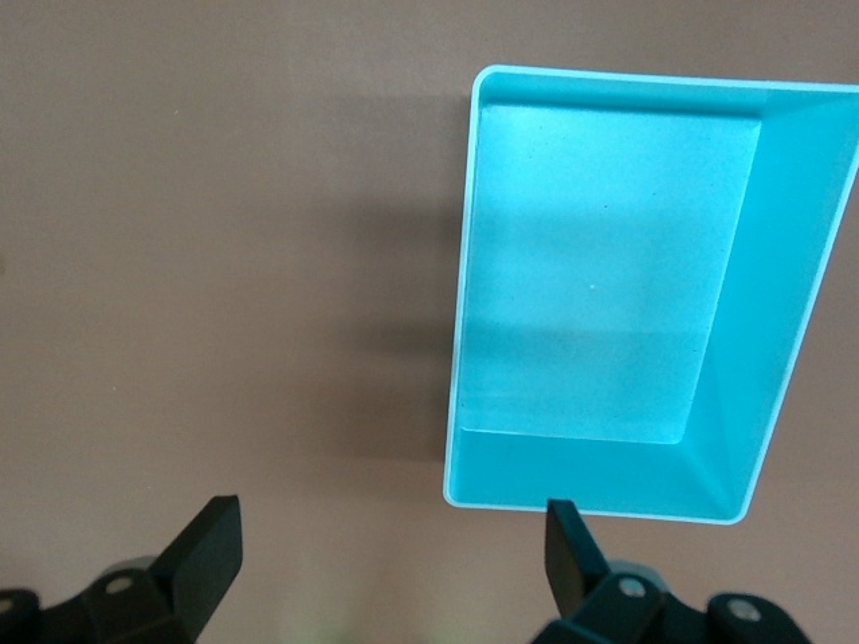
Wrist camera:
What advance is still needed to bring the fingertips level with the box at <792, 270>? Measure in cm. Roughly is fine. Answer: 21 centimeters
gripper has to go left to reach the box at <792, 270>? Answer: no
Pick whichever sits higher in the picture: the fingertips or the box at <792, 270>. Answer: the box at <792, 270>
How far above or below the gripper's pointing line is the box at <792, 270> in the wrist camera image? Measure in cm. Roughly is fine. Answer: 7 centimeters up
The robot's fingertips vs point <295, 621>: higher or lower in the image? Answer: higher
